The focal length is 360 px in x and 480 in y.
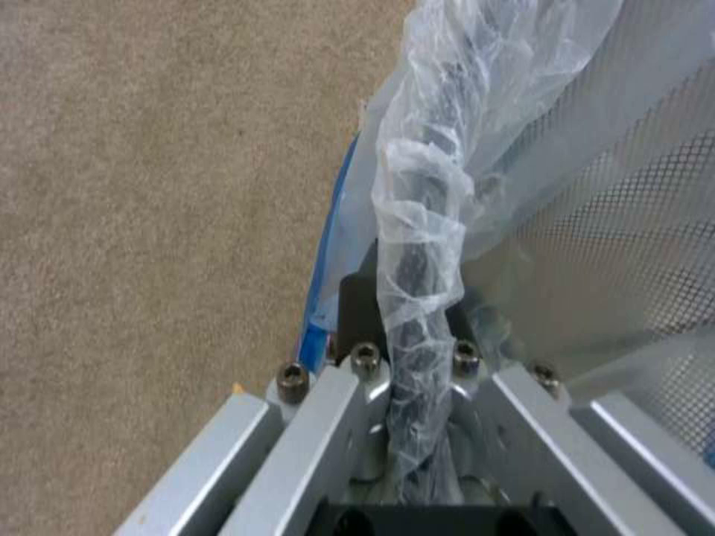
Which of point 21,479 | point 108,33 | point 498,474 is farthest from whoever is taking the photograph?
point 108,33

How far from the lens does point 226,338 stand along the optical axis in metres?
0.32

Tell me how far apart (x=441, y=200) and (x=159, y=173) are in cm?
30.7

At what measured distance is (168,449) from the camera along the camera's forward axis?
0.29 meters

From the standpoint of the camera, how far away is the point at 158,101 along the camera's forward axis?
336 mm

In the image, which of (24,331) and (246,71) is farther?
(246,71)

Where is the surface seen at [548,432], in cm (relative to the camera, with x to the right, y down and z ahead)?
(3.9, 2.5, 7.4)

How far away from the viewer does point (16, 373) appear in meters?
0.28

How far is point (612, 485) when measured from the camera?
0.06 metres

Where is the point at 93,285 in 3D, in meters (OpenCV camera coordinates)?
(-0.222, 0.008, 0.298)

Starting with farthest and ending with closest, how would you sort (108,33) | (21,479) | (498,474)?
(108,33) → (21,479) → (498,474)

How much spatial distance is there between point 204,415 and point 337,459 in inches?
10.25

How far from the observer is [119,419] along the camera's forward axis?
286 mm

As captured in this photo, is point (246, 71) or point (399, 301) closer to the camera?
point (399, 301)

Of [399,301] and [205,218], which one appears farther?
[205,218]

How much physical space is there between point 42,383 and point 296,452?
0.32 meters

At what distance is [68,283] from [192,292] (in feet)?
0.32

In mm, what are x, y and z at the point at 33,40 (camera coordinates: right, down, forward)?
(-294, -157, 320)

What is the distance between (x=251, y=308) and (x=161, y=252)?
0.280ft

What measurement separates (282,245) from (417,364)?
256 mm

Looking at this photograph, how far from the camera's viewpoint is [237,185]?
0.34 metres

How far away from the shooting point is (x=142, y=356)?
0.30 m

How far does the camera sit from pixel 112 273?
0.993ft
